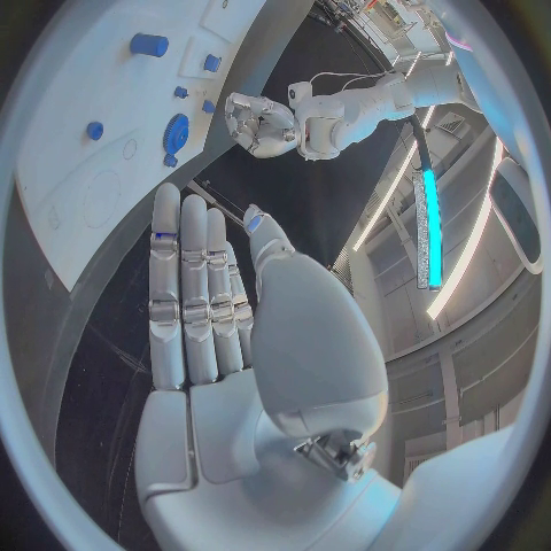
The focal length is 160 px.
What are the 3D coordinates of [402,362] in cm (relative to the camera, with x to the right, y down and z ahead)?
(153.2, 81.2, 128.9)

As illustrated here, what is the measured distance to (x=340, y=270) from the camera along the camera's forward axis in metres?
1.907

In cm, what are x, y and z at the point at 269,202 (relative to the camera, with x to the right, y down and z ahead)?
(-0.7, -44.7, 114.2)

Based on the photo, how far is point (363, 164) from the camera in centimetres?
102.0

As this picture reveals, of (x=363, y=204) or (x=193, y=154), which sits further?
(x=363, y=204)

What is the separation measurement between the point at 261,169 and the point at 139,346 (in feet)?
3.697

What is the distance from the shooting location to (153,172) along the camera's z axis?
205 mm

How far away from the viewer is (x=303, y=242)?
134.2cm

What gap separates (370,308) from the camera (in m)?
2.088

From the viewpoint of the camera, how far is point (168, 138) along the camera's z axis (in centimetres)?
18.2

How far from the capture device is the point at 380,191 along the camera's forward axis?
304.9 centimetres

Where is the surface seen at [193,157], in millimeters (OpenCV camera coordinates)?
(-203, -248, 334)

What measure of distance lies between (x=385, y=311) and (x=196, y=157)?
3099 mm

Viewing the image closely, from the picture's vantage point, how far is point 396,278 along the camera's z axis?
2.231 m

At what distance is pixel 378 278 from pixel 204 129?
10.509 ft

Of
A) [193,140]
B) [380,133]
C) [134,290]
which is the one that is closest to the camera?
[193,140]

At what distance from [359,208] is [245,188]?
1.005 m

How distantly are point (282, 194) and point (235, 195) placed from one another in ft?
1.172

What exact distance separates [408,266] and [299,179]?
2.455 m

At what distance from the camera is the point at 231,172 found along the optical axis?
0.992m

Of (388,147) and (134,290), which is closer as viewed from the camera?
(134,290)

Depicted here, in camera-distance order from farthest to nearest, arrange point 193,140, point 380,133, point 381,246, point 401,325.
point 381,246 → point 401,325 → point 380,133 → point 193,140

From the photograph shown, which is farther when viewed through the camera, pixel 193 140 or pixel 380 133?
pixel 380 133
